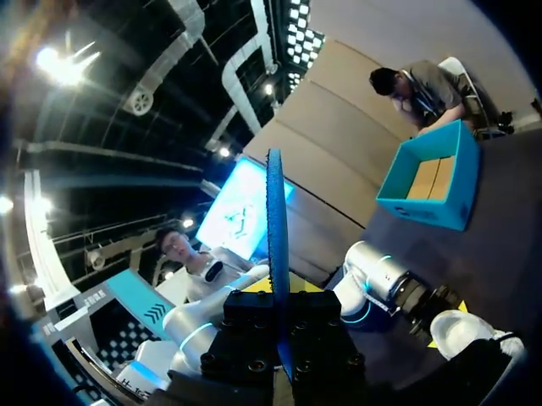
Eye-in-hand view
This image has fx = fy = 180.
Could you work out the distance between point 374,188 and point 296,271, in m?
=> 1.50
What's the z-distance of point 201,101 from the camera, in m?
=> 4.00
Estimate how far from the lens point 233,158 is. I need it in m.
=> 6.31
